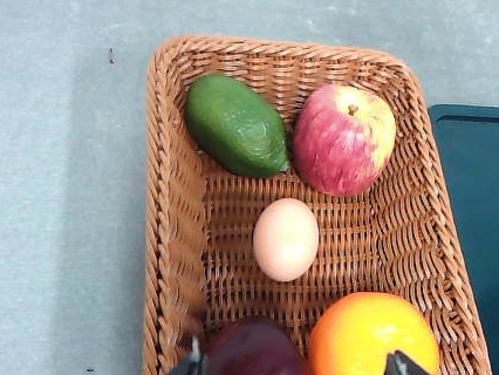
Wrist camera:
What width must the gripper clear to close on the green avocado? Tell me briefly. Approximately 5 cm.
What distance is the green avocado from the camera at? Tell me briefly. Somewhere near 36 cm.
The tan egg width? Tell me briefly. 4 cm
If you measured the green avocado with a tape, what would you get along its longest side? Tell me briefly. About 8 cm.
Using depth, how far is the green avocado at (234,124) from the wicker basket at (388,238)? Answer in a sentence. It's about 14 cm.
